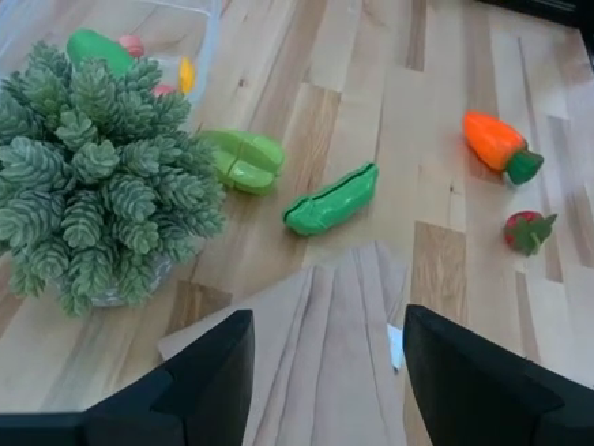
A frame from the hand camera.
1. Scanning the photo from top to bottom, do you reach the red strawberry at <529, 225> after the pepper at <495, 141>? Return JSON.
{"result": "yes"}
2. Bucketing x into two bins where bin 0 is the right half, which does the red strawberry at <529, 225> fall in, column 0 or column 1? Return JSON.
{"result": "column 0"}
